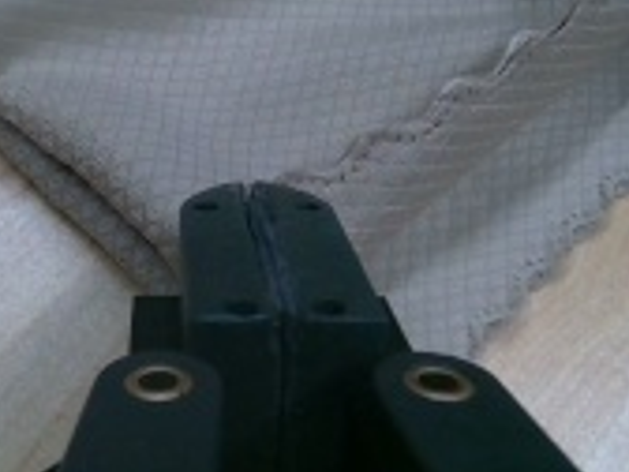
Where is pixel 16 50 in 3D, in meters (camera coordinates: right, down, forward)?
(-0.045, -0.028, 0.116)

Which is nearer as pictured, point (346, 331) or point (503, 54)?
point (346, 331)

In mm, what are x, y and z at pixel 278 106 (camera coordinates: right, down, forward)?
(-6, -20, 128)

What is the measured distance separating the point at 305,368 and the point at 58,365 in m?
0.052

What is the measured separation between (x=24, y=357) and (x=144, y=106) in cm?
4.1

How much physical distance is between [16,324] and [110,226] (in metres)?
0.022

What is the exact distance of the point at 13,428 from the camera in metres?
0.110

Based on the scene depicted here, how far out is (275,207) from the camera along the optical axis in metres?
0.097

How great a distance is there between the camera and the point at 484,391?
0.238 ft

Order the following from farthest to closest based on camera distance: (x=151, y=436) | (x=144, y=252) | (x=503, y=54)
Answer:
(x=503, y=54)
(x=144, y=252)
(x=151, y=436)

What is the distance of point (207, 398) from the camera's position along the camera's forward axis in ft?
0.228

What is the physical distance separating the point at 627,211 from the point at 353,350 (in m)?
0.088

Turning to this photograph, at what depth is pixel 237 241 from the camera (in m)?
0.091

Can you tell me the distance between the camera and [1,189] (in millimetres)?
123

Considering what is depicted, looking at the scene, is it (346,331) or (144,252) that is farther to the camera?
(144,252)

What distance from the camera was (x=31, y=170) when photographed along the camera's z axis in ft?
0.384

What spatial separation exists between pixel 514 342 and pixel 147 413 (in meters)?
0.076

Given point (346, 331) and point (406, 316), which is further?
point (406, 316)

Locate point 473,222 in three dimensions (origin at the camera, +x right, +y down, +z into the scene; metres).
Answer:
(0.024, -0.002, 0.131)

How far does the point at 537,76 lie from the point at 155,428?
0.090m

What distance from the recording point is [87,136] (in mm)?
111

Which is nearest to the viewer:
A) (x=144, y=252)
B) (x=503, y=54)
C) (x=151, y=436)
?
(x=151, y=436)

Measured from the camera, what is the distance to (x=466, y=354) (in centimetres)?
11.8
